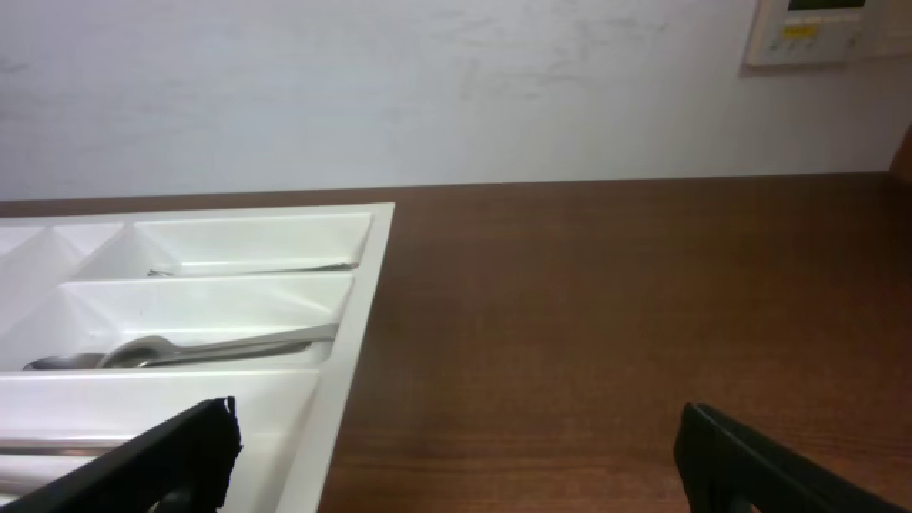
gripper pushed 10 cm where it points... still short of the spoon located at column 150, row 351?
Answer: Yes
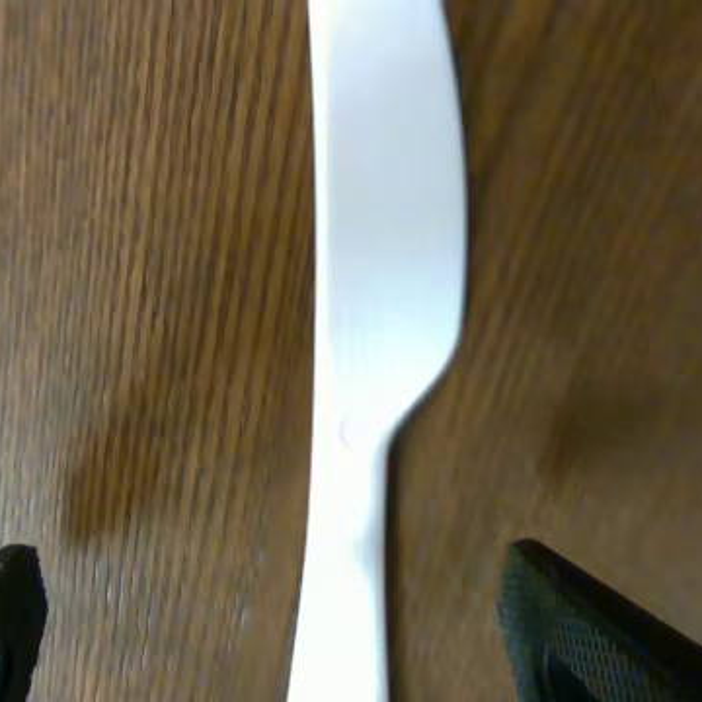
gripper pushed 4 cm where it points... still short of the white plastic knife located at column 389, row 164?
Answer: No
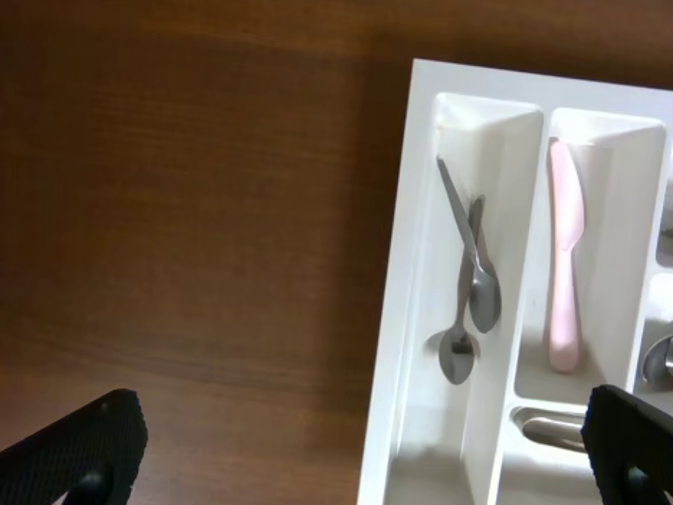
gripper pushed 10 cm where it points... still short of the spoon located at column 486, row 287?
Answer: Yes
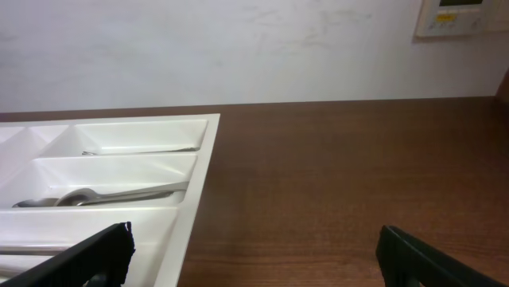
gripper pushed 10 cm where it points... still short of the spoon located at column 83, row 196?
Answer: Yes
